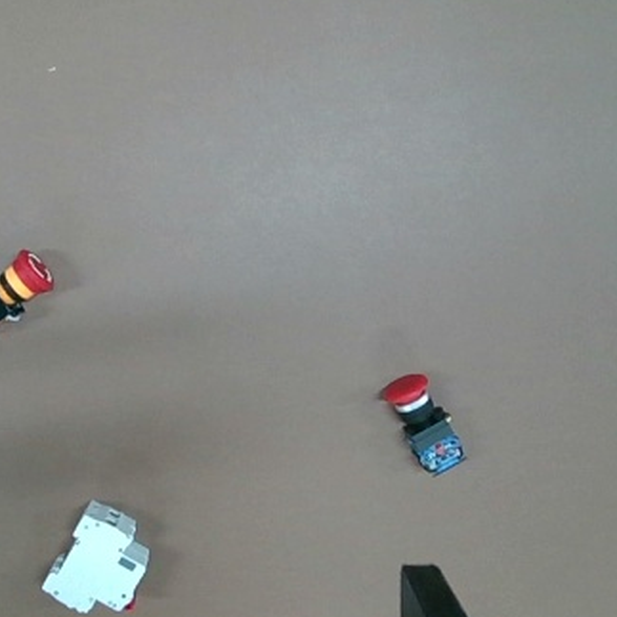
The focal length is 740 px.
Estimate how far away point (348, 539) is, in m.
0.63
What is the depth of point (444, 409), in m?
0.62
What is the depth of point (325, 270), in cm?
61.0
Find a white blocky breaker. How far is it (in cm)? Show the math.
Position in the image: (102, 568)
Edge pixels: (77, 610), (131, 517)
Span in pixels = √((131 − 77)² + (610 − 517)²) = 108 px
Actual span ≈ 8.4 cm
Distance from the camera = focal length × actual span ÷ span in pixels = 740 × 8.4 ÷ 108 = 57.6 cm
